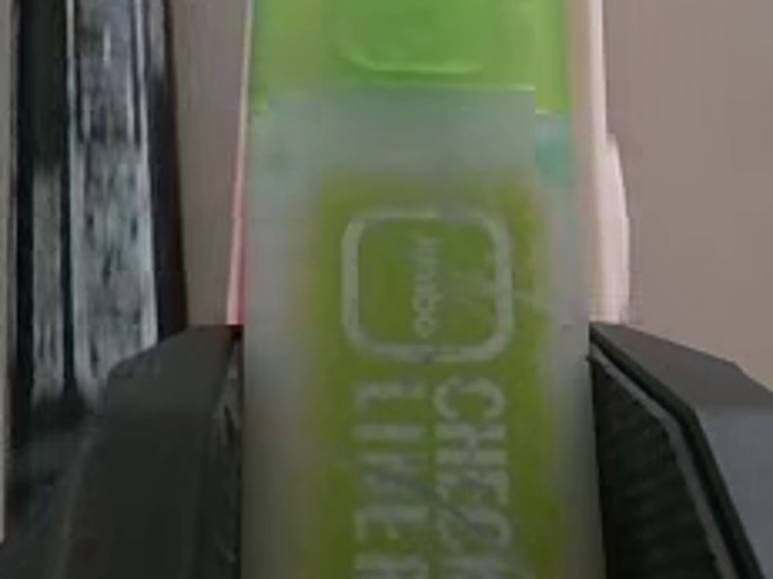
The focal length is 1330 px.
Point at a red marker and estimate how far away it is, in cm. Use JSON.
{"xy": [85, 75], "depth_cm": 13.5}
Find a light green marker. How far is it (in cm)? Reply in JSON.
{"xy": [426, 406], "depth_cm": 8.2}
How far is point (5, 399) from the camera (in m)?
0.13
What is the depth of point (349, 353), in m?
0.08
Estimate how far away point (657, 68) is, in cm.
15.4
